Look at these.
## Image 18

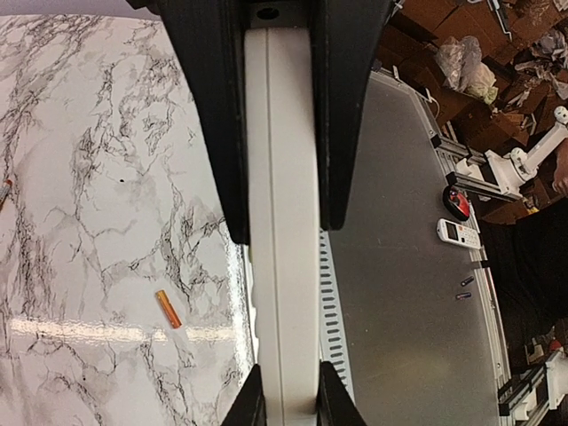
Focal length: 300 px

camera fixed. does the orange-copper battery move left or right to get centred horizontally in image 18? right
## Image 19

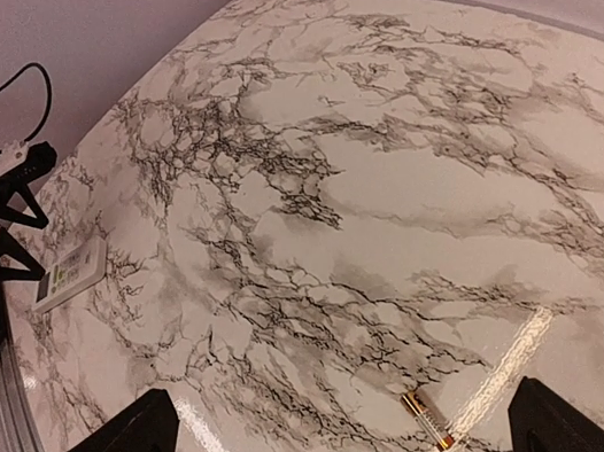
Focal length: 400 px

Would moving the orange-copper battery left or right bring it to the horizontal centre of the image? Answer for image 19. left
